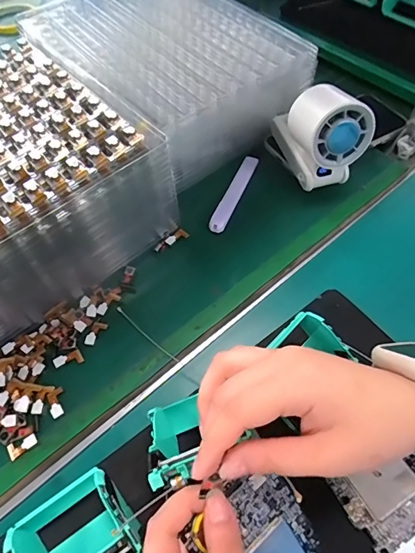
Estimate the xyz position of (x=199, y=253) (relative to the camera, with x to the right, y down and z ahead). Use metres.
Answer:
(-0.008, -0.022, 0.394)

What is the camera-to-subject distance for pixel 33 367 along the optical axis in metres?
0.328

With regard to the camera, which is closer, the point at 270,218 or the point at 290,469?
the point at 290,469

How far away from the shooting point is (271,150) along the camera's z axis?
46.0 centimetres

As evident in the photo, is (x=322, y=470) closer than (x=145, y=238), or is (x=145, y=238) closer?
(x=322, y=470)

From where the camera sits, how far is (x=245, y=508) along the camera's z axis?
0.236 m

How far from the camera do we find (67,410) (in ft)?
1.032

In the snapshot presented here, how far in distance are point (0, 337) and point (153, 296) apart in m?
0.132

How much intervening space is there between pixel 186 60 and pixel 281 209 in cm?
19.9

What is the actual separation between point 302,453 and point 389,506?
12.5 cm

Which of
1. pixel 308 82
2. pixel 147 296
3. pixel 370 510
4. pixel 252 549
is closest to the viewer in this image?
pixel 252 549

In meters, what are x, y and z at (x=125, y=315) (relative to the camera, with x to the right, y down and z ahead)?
(-0.073, 0.035, 0.355)

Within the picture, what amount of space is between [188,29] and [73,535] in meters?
0.516

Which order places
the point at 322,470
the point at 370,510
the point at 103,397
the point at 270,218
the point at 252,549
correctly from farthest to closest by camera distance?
the point at 270,218
the point at 103,397
the point at 370,510
the point at 252,549
the point at 322,470

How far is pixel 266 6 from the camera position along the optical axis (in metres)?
0.834

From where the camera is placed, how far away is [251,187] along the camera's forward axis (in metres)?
0.433

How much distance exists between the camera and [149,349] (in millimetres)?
340

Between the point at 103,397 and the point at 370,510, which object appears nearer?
the point at 370,510

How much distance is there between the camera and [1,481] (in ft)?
0.957

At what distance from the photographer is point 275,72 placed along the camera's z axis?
443 mm

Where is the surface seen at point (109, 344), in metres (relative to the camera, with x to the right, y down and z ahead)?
(-0.084, 0.058, 0.344)

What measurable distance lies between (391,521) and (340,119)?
308mm

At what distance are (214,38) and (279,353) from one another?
40.2 cm
